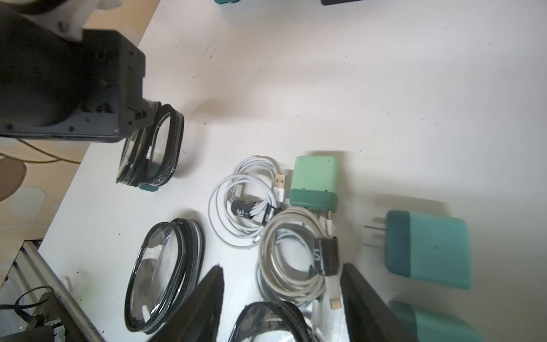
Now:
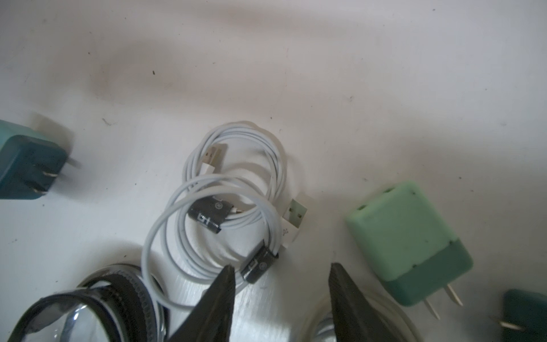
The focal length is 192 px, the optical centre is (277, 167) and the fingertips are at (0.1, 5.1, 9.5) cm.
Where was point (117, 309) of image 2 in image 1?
[183, 233]
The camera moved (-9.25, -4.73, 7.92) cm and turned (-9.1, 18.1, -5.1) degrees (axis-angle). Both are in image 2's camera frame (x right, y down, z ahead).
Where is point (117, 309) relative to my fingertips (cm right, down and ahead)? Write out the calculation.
Match in image 1: (183, 233)
Lens distortion: small
Without the rotation = (183, 233) rotated by (9.1, -18.1, 5.1) degrees = (92, 199)
Shift in y = 199 - 309 = -110 px
Pixels from centre = 199 - 167 = 32 px
Depth = (focal length * move down - pixels from centre * move ahead) / shift = (192 * (-4.73) - 32 * 7.92) / (-110) = (-908.16 - 253.44) / (-110) = -1161.6 / (-110) = 10.6 cm
Right of the camera: about -8.9 cm
Down from the camera: about 7.4 cm
From the fingertips = (right, down, depth) - fingertips = (-8.9, 7.4, 10.6) - (0.1, 5.1, 9.5) = (-9.0, 2.3, 1.1) cm
Would closing now pinch that exact spot? no
